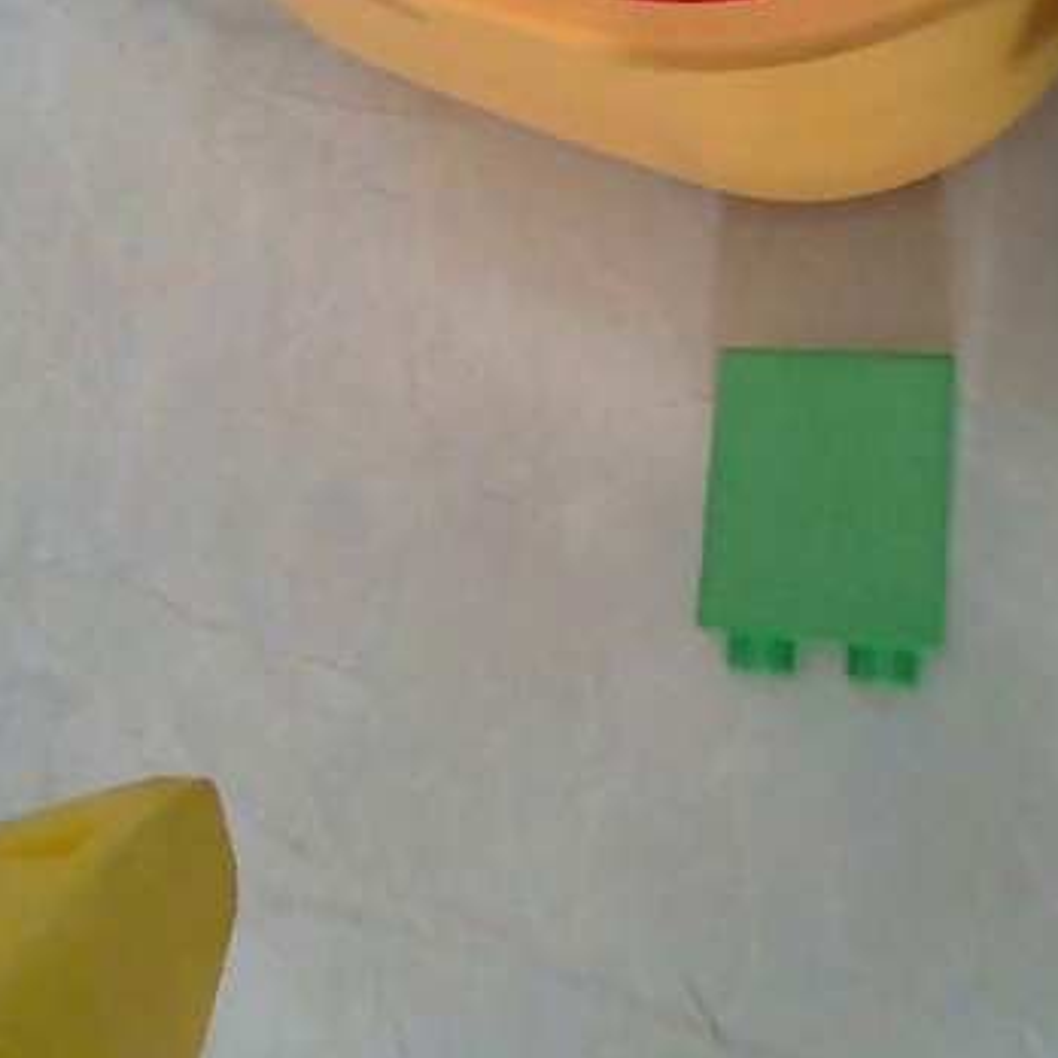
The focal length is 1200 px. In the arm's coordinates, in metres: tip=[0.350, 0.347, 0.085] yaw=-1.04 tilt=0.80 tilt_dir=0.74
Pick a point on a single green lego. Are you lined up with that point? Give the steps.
Single green lego: pixel (828, 497)
Spot straight below the gripper: (770, 811)
Offset right in the picture: about 0.011 m
Offset up in the picture: about 0.039 m
Picture right, in the arm's axes = (cos(yaw), sin(yaw)) = (cos(-1.04), sin(-1.04)) = (0.506, -0.862)
Picture up, in the arm's axes = (-sin(yaw), cos(yaw)) = (0.862, 0.506)
Move = offset right * picture right + offset up * picture up = 0.011 * (0.506, -0.862) + 0.039 * (0.862, 0.506) = (0.039, 0.010) m
New position = tip + move = (0.350, 0.347) + (0.039, 0.010) = (0.389, 0.357) m
Distance to move = sqrt(0.039^2 + 0.010^2) = 0.040 m
Lined up (within 0.02 m)? 0.040 >= 0.02, so no
